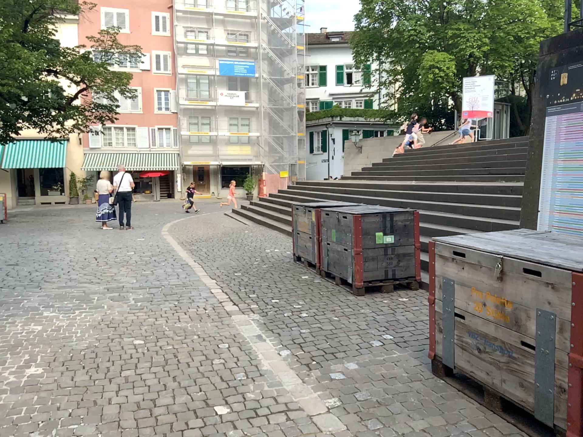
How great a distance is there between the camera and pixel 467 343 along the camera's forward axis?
2980 millimetres

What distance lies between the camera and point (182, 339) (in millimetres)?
4375

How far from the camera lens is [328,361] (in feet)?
12.4

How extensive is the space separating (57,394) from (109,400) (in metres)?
0.40

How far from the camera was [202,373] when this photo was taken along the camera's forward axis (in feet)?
11.9

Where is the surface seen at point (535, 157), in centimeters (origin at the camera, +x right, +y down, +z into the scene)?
(192, -48, 375)

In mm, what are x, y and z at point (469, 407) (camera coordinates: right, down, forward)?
(1121, 1159, 2982)

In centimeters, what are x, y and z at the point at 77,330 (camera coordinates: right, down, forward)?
(-198, 106, 461)

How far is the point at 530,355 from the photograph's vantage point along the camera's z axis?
252 cm

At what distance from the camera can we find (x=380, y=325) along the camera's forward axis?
4.58m

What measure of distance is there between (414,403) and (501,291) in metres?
0.93

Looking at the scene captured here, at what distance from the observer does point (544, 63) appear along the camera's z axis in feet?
11.8

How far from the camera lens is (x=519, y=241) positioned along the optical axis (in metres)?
2.97

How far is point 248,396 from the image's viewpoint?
3229 millimetres

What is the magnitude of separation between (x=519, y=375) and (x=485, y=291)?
1.57ft
